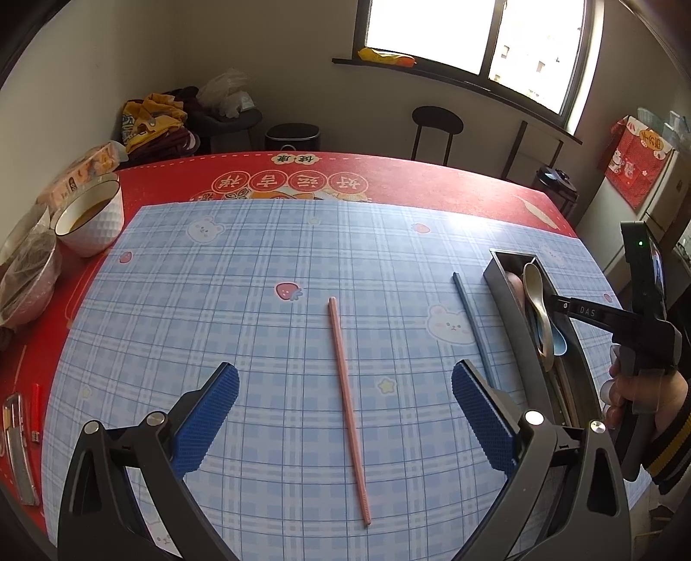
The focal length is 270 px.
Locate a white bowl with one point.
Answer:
(91, 216)

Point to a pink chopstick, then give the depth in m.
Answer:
[345, 389], 0.222 m

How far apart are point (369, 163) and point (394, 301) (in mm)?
356

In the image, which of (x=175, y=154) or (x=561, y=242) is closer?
(x=561, y=242)

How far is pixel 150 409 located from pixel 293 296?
0.197m

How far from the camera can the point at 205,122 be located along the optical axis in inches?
29.06

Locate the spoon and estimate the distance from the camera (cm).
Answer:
(538, 298), 27.8 cm

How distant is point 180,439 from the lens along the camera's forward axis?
2.29 inches

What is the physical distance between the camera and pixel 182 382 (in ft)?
0.683

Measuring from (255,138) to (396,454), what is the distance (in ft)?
4.338

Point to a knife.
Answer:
[17, 453]

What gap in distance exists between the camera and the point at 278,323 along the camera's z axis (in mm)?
263

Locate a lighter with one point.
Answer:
(37, 414)

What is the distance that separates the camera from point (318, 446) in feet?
0.627

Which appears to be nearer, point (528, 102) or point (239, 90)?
point (239, 90)

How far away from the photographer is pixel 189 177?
0.442 m

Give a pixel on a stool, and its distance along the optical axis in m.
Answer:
(437, 118), 0.977 m

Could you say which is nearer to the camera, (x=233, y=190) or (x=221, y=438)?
(x=221, y=438)

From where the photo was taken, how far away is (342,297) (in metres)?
0.292

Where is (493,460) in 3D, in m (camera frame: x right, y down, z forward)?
(0.049, 0.057, 0.063)

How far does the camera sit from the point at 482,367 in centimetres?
24.8

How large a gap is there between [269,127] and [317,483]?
1.275 m

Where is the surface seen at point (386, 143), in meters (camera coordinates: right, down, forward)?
(0.209, -0.700, 1.150)
